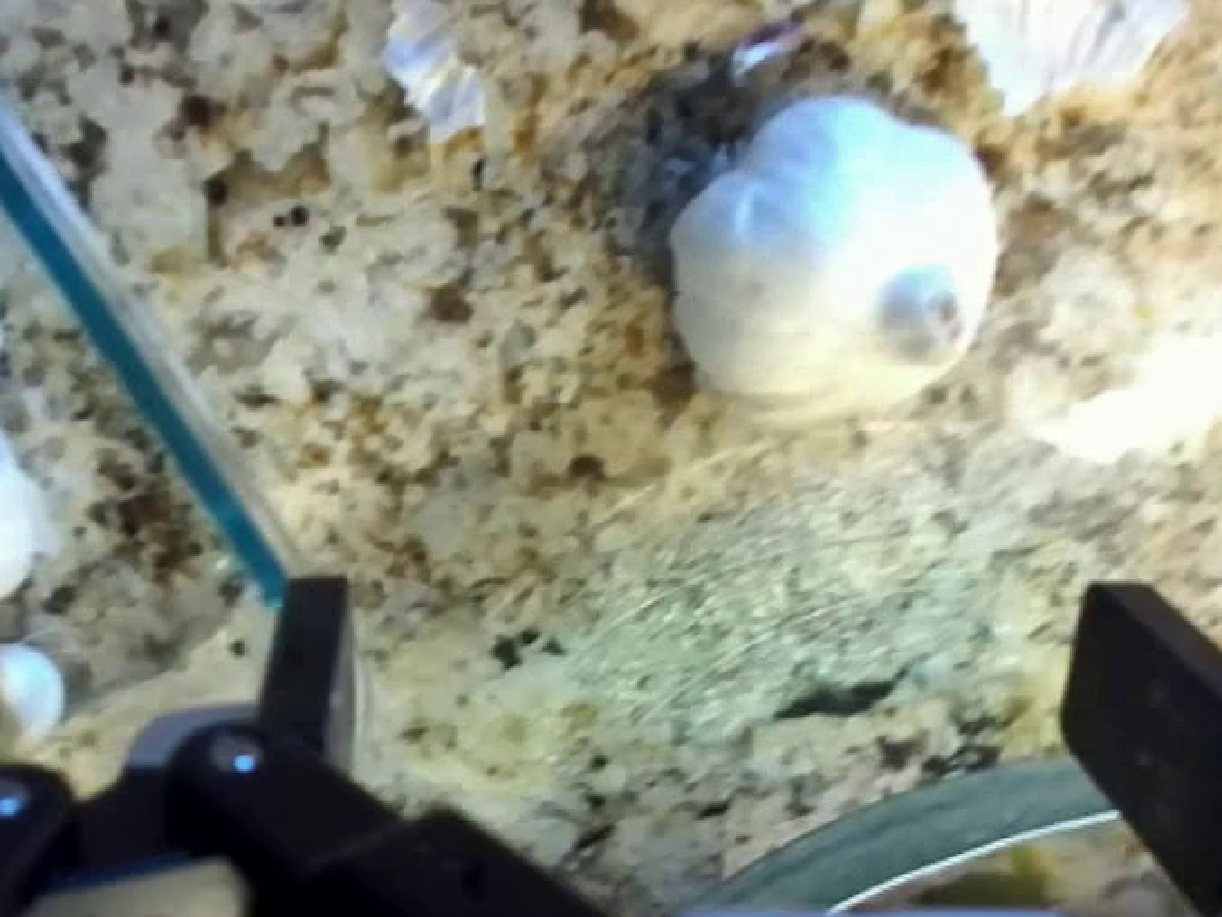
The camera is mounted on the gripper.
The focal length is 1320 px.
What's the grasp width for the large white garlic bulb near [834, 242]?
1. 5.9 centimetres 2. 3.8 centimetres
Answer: 1
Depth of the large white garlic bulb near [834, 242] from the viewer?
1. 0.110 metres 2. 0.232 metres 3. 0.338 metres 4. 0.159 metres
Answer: 2
